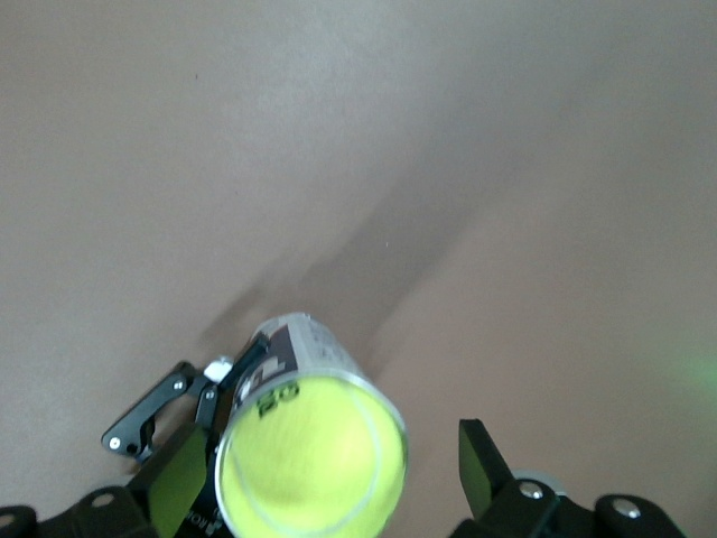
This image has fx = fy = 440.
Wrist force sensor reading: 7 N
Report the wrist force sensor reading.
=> 7 N
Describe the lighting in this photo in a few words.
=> Dim and uneven, with soft shadows.
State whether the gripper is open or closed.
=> The gripper is open.
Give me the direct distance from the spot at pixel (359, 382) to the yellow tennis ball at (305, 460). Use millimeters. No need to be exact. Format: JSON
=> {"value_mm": 37}
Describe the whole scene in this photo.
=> A black gripper with two separated fingers is at the bottom of the view, above a plain greyish-beige surface. Near the left finger is a clear cylindrical container with a bright yellow-green tennis ball visible at its near end. A soft shadow stretches across the surface behind the container.
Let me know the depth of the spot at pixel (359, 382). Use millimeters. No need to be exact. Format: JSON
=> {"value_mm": 184}
